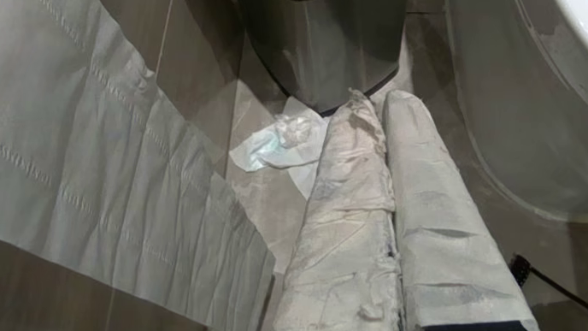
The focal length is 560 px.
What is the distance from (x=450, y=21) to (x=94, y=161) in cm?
76.1

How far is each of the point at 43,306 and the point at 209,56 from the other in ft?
1.391

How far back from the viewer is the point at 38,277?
36.8 cm

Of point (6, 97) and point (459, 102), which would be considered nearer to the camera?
point (6, 97)

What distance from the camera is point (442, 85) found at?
0.840m

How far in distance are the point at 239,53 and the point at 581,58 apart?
1.952 feet

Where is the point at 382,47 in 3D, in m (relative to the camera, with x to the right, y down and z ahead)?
(0.122, -0.161, 0.748)

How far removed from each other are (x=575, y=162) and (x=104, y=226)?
47.6 cm

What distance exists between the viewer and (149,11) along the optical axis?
1.715ft

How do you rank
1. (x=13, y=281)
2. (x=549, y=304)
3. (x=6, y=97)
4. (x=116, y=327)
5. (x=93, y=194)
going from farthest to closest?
1. (x=549, y=304)
2. (x=116, y=327)
3. (x=13, y=281)
4. (x=93, y=194)
5. (x=6, y=97)

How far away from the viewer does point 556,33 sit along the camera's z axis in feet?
1.245

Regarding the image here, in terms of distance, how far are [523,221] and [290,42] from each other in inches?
15.12

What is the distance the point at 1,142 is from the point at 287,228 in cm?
60.5

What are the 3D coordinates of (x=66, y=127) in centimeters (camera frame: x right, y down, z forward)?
(-8.2, -1.4, 20.7)

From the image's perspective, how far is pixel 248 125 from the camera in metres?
0.840

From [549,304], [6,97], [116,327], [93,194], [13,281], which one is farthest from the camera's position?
[549,304]

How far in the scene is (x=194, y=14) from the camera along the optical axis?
2.154 ft

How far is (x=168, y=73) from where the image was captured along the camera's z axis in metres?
0.577

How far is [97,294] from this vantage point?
1.458 ft

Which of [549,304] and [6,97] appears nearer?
[6,97]

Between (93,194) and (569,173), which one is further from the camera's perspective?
(569,173)

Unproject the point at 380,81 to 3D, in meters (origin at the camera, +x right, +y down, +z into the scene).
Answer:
(0.134, -0.128, 0.842)

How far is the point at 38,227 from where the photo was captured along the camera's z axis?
19.3 centimetres
